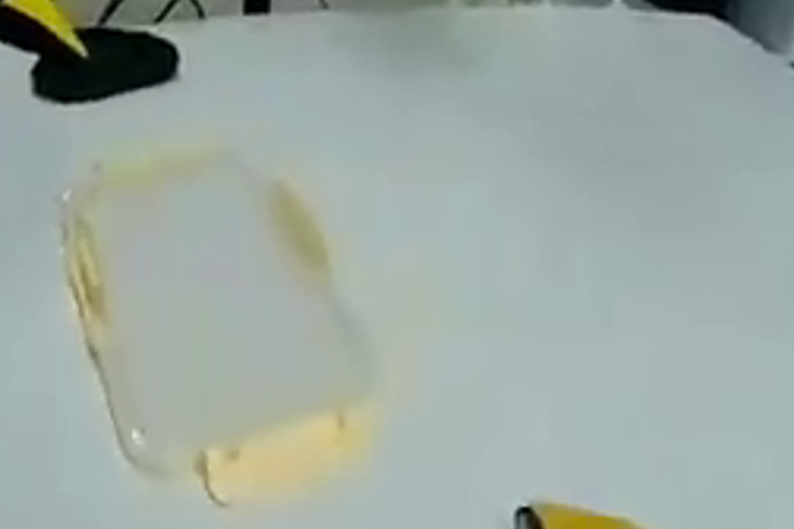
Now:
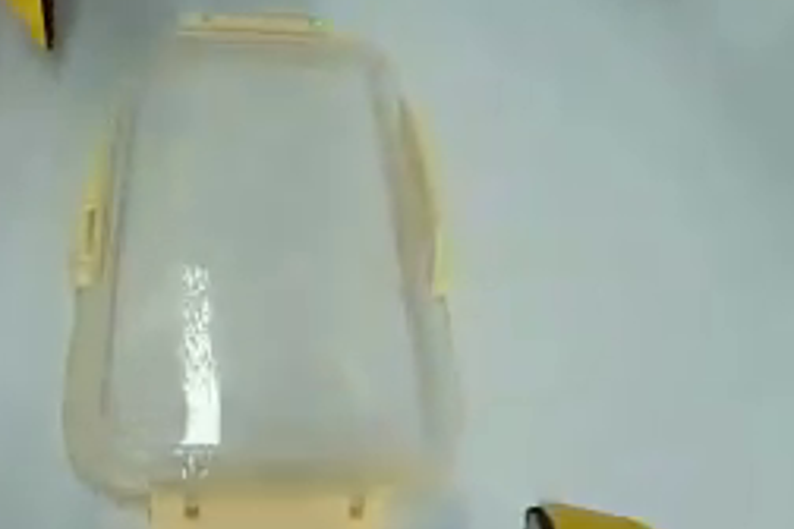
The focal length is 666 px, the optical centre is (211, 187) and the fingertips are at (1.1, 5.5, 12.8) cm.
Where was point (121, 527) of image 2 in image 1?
[180, 490]
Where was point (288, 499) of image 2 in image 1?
[291, 428]
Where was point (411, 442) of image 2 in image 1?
[356, 384]
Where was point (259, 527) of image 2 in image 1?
[282, 452]
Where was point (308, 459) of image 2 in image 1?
[291, 411]
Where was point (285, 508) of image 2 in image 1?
[291, 433]
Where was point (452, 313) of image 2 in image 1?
[358, 310]
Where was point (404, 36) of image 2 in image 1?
[261, 142]
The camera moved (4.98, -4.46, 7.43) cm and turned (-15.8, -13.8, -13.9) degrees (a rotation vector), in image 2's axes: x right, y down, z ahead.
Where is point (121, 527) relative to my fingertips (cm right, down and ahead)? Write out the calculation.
Match in image 1: (180, 490)
Lens distortion: large, but it has little effect on this depth
Corrected for the turn = (180, 490) rotated by (15.8, 13.8, 13.9) degrees = (291, 295)
Disparity in y = 295 - 527 = -232 px
Pixels from centre = 295 - 187 = 108 px
Depth = (focal length × move down - pixels from centre × move ahead) / disparity = (666 × (-4.46) - 108 × 7.43) / (-232) = (-2970.36 - 802.44) / (-232) = -3772.8 / (-232) = 16.3 cm
Right of the camera ≈ -2.4 cm
Down from the camera ≈ 9.3 cm
Offset = (right, down, depth) - fingertips = (-2.4, 9.3, 16.3) - (1.1, 5.5, 12.8) = (-3.5, 3.8, 3.5) cm
Between the fingers? no
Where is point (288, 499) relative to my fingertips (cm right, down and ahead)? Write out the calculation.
Match in image 1: (291, 428)
Lens distortion: large, but it has little effect on this depth
Corrected for the turn = (291, 428) rotated by (15.8, 13.8, 13.9) degrees = (411, 273)
Disparity in y = 273 - 499 = -226 px
Pixels from centre = 273 - 187 = 86 px
Depth = (focal length × move down - pixels from centre × move ahead) / disparity = (666 × (-4.46) - 86 × 7.43) / (-226) = (-2970.36 - 638.98) / (-226) = -3609.34 / (-226) = 16.0 cm
Right of the camera ≈ 2.0 cm
Down from the camera ≈ 8.2 cm
Offset = (right, down, depth) - fingertips = (2.0, 8.2, 16.0) - (1.1, 5.5, 12.8) = (0.9, 2.7, 3.2) cm
Between the fingers? no
